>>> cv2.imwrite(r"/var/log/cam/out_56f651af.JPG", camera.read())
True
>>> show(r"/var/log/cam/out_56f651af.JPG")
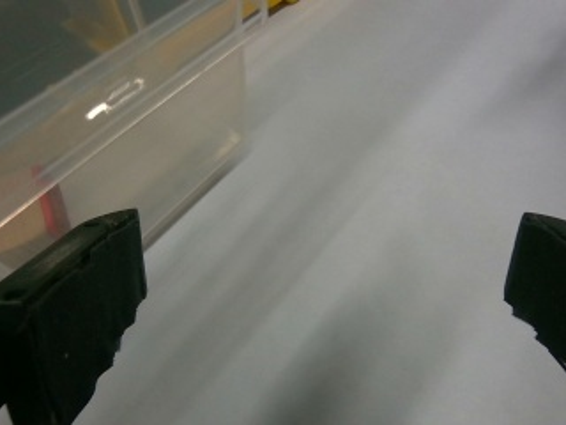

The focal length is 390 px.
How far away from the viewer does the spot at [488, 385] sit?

Around 153 millimeters.

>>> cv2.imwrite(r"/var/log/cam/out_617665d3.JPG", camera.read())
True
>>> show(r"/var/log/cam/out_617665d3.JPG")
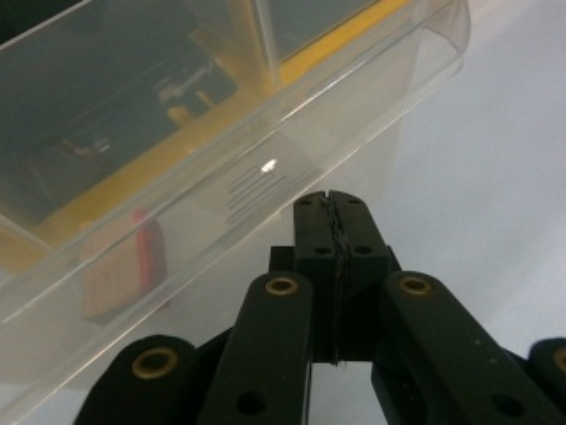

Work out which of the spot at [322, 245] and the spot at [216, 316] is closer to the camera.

The spot at [322, 245], I think.

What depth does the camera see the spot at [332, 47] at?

Close to 190 millimeters.

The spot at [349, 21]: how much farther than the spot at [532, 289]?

Roughly 51 millimeters farther from the camera.

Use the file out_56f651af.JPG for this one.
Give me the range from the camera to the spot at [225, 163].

Around 208 millimeters.

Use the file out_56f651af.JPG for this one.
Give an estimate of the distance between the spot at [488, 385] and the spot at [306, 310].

Approximately 79 millimeters.

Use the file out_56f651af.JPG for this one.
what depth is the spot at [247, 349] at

Roughly 159 millimeters from the viewpoint.

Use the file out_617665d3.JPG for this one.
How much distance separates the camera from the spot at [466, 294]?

It's about 147 millimeters away.

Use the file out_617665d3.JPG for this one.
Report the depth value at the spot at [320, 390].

The spot at [320, 390] sits about 137 millimeters away.

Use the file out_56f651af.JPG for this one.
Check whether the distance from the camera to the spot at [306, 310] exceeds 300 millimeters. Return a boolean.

False

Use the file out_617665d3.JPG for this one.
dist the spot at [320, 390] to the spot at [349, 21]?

~173 millimeters

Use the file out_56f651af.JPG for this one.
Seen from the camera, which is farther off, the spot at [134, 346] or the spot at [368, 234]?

The spot at [368, 234] is farther.

